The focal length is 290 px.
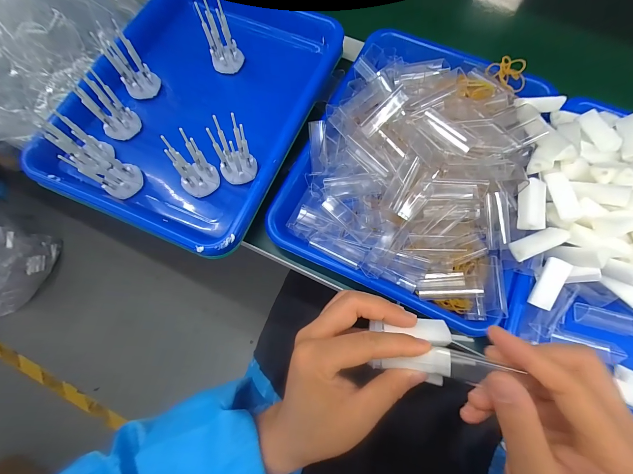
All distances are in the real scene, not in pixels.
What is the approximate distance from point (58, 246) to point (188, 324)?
568mm

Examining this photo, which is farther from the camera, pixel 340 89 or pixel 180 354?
pixel 180 354

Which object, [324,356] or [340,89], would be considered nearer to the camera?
[324,356]

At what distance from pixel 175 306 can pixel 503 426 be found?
1.088 meters

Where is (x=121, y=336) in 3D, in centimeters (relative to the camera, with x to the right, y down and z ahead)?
(-64.7, 32.8, 94.6)

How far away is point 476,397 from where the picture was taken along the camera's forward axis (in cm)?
18.3

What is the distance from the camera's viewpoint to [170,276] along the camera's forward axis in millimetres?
1027

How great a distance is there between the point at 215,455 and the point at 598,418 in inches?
8.97

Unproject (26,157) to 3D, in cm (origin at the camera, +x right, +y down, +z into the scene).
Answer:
(-30.3, -8.3, 29.6)

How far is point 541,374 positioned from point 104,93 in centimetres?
43.3

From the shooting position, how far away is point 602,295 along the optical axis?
0.284 metres

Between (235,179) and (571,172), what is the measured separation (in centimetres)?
33.1

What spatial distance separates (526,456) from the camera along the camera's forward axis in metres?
0.157

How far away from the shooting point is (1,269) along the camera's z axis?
893 millimetres

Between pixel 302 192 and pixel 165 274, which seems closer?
pixel 302 192

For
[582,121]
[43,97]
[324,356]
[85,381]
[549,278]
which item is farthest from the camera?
[85,381]

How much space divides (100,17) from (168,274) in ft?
2.757

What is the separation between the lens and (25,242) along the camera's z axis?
3.299 feet

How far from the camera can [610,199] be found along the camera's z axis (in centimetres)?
25.2

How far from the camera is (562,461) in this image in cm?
15.3

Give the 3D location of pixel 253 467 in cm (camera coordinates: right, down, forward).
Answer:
(-4.3, 15.6, 19.4)

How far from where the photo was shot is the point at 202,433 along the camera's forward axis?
21.1 cm

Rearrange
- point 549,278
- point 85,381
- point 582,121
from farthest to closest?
point 85,381 → point 582,121 → point 549,278
